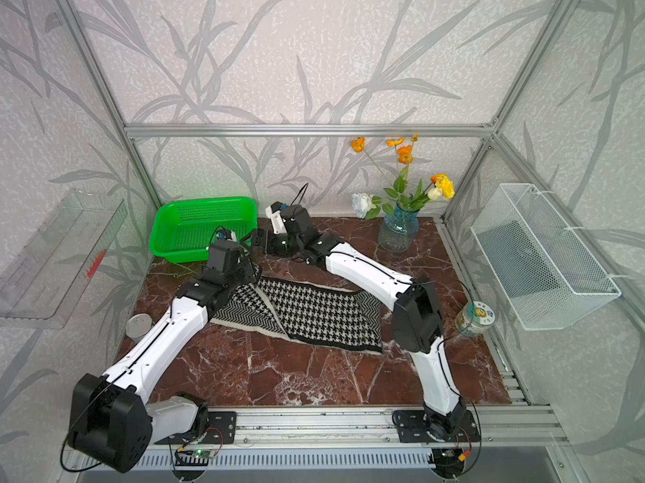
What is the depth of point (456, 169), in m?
1.11
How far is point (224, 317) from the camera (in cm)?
94.5
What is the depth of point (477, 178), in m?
1.09
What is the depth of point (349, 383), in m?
0.82
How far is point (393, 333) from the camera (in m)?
0.58
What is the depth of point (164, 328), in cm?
49.4
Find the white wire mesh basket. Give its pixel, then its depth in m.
(509, 230), 0.944 m
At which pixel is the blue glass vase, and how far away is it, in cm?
(398, 230), 103.5 cm
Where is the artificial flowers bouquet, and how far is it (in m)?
(402, 192), 0.941 m
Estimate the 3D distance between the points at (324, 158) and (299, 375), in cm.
72.5
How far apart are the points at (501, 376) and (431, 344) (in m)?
0.47
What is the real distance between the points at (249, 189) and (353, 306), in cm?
60.0
